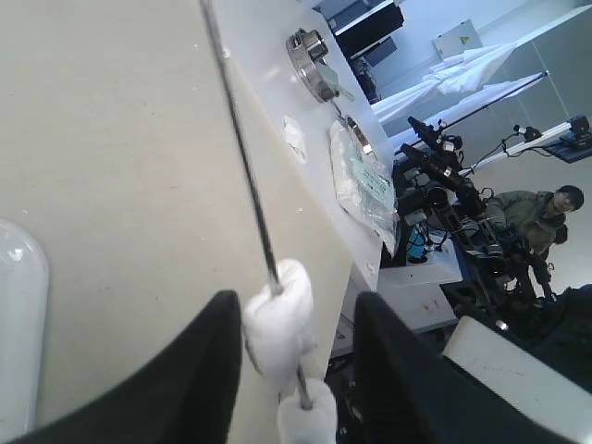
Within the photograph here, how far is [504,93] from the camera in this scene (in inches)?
140.07

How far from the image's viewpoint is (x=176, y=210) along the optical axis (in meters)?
0.45

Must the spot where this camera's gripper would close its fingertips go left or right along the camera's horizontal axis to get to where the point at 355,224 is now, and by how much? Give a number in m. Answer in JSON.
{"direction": "right", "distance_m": 0.128}

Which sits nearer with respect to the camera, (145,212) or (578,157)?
(145,212)

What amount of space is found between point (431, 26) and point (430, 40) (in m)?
0.15

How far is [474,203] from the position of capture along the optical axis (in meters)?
1.37

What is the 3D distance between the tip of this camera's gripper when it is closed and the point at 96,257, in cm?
25.9

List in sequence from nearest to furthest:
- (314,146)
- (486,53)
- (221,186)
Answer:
(221,186) → (314,146) → (486,53)

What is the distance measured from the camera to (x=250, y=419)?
396 millimetres

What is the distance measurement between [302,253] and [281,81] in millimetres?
469

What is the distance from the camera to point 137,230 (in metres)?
0.38

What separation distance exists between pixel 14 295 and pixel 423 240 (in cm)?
146.2

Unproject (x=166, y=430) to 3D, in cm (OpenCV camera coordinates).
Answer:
(-1.7, 3.0, 6.0)

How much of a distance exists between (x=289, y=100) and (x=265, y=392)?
0.67 meters

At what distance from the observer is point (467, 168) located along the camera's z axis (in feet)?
5.26

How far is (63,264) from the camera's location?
307 mm

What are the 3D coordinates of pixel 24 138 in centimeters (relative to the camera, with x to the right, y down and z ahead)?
(-19.4, -4.5, 33.0)

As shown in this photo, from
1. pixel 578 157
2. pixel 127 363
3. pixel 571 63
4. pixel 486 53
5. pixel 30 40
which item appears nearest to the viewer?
pixel 127 363

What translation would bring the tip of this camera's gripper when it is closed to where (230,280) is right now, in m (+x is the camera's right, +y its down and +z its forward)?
(-0.067, 0.050, 0.350)

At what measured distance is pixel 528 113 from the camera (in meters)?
5.31

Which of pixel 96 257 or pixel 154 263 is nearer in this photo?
pixel 96 257

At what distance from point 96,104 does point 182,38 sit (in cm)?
27.6

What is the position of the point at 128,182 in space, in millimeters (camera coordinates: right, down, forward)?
(-147, -16, 404)

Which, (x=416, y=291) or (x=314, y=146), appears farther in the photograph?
(x=416, y=291)

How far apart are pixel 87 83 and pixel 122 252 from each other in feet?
0.56

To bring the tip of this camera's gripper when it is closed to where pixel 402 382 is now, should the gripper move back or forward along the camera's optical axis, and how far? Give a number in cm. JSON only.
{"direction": "back", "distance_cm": 4.3}

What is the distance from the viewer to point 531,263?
2.00m
